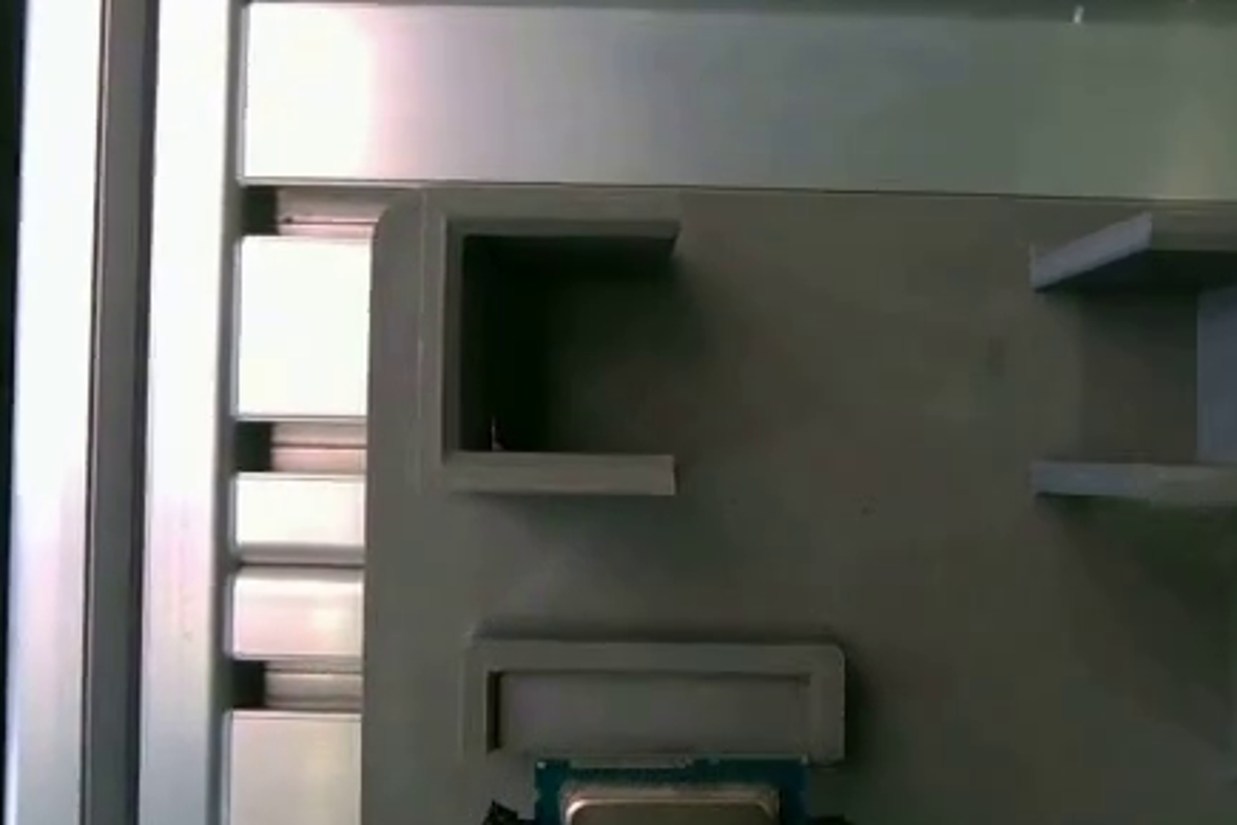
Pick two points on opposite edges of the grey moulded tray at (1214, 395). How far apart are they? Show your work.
Real size ≈ 3.8 cm
Edge pixels: (1214, 211), (1214, 504)
Size in the image = 504 − 211 = 293 px
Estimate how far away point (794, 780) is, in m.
0.151
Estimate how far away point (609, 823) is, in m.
0.145
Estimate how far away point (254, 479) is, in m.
0.188
